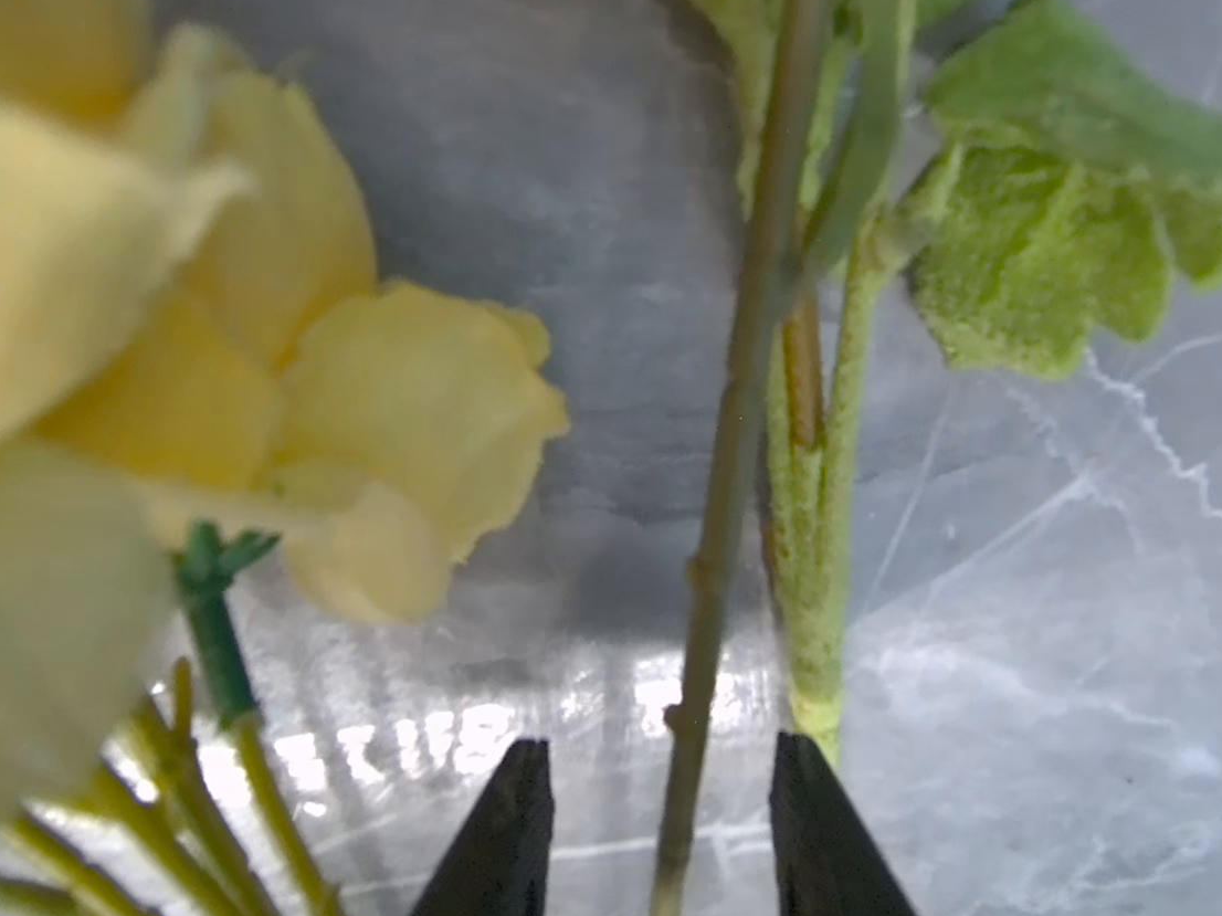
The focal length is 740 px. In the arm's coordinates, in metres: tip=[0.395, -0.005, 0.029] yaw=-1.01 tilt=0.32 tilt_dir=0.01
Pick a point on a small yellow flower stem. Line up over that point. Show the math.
Small yellow flower stem: pixel (322, 892)
Going straight down, the gripper lands at: (649, 697)
Gap right in the image ≈ -0.047 m
Gap up in the image ≈ -0.022 m
Image right, in the arm's axes = (cos(yaw), sin(yaw)) = (cos(-1.01), sin(-1.01)) = (0.532, -0.847)
Image up, in the arm's axes = (-sin(yaw), cos(yaw)) = (0.847, 0.532)
Move = gap right * image right + gap up * image up = -0.047 * (0.532, -0.847) + (-0.022) * (0.847, 0.532) = (-0.044, 0.028) m
Goal = tip + move = (0.395, -0.005) + (-0.044, 0.028) = (0.351, 0.023) m
Distance to move = sqrt((-0.044)^2 + 0.028^2) = 0.052 m
Lined up already (within 0.02 m)? 0.052 >= 0.02, so no
